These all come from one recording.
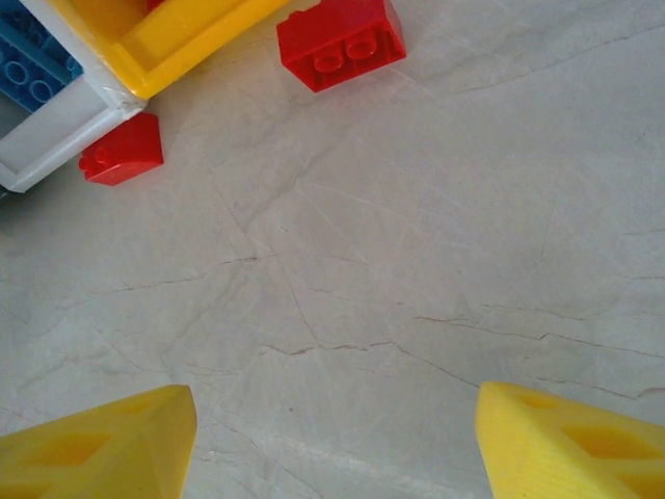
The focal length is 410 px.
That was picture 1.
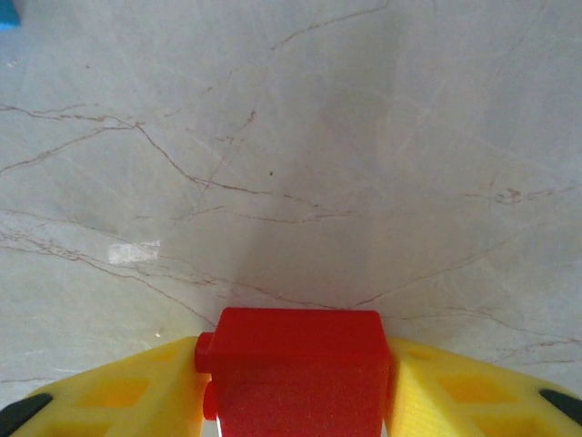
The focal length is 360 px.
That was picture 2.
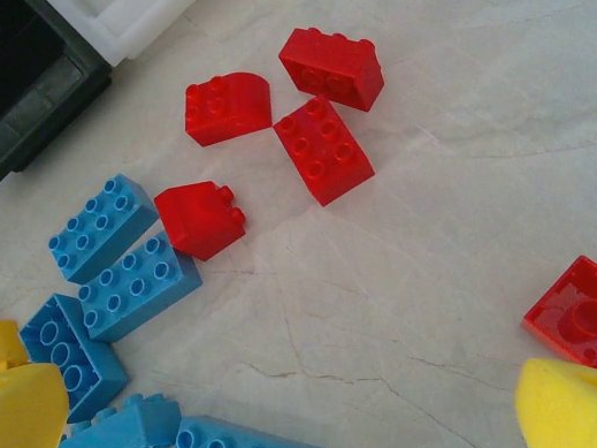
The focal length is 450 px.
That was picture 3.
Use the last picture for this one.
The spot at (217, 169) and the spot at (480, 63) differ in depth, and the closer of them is the spot at (480, 63).
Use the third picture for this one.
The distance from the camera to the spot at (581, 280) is 16.4 centimeters.
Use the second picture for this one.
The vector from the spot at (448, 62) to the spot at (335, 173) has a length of 2.9 centimeters.
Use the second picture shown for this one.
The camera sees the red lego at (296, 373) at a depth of 7.5 centimeters.
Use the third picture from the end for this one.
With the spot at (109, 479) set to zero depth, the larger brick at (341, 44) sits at 11.6 centimeters.
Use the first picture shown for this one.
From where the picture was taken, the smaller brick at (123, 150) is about 23.6 centimeters away.
